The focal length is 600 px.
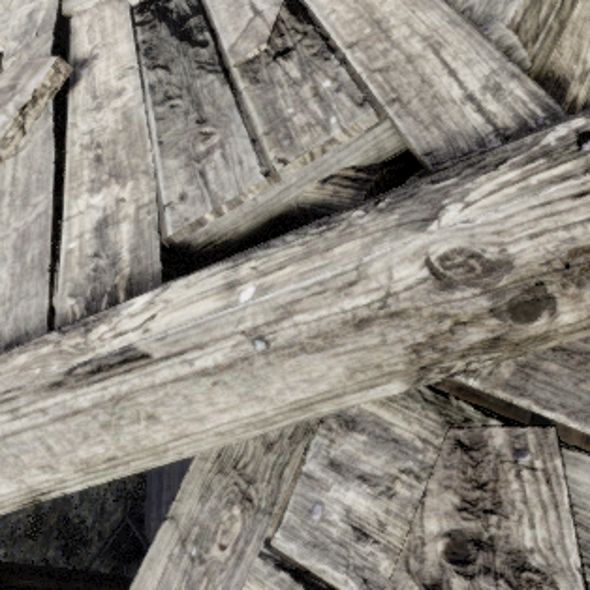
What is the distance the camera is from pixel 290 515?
1535 millimetres

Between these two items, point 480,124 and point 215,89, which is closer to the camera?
point 480,124

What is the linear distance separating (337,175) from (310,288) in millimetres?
679

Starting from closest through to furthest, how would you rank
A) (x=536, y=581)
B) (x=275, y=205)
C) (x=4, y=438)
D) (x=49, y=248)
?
(x=536, y=581) → (x=4, y=438) → (x=275, y=205) → (x=49, y=248)

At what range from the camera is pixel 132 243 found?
77.9 inches

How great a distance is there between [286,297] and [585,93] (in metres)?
1.91

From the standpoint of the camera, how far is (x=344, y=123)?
1822 millimetres

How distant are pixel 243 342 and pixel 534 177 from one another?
72 centimetres

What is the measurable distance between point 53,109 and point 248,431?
1916 mm

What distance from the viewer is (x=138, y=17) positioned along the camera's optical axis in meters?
3.08

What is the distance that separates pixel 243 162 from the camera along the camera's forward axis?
1.96 meters

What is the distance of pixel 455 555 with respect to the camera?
4.47 feet

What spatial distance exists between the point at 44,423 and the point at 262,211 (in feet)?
2.73

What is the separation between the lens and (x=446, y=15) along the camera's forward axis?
5.92 ft

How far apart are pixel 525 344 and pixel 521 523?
371 mm

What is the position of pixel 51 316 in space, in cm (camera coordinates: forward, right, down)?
(200, -75, 4)

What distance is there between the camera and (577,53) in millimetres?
2372

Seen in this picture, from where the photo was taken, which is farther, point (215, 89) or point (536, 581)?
point (215, 89)

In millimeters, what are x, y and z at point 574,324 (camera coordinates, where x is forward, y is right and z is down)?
(1200, 560, 51)

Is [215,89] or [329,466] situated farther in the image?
[215,89]

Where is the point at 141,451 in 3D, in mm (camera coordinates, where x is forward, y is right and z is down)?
(1579, -359, 352)

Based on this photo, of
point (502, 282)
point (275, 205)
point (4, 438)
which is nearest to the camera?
point (502, 282)

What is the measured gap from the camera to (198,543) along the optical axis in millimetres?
1670
